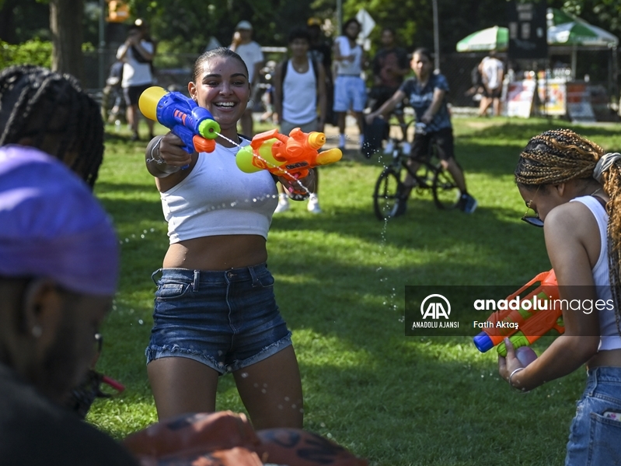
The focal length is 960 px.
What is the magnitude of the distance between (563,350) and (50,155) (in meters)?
1.72

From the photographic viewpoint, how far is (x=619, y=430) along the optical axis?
2851 mm

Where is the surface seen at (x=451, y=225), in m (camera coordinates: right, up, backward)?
(1.55, 0.08, -10.40)

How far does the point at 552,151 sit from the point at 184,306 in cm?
143

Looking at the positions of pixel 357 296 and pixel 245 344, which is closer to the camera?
pixel 245 344

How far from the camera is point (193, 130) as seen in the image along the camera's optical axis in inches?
132

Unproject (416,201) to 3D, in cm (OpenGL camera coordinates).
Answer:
(133, 39, -1188)

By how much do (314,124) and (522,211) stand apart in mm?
2717

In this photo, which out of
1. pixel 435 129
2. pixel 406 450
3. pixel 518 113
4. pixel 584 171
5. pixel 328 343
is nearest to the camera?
pixel 584 171

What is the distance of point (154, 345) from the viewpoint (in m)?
3.55

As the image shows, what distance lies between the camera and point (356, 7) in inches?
1720

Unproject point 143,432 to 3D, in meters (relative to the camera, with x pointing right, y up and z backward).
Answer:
(-0.30, -0.36, -1.74)

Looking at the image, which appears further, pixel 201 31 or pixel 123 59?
pixel 201 31

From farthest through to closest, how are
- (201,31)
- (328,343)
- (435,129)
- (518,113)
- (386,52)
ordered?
1. (201,31)
2. (518,113)
3. (386,52)
4. (435,129)
5. (328,343)

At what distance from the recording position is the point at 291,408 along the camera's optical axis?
142 inches

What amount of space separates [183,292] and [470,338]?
3.70m

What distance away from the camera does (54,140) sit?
2120 millimetres

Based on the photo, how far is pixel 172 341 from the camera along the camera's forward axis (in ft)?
11.5

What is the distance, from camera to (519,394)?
18.7ft

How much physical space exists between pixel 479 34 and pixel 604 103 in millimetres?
7543

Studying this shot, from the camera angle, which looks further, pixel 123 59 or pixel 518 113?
pixel 518 113

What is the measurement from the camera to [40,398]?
1445mm

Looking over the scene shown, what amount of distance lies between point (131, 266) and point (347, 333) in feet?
8.83
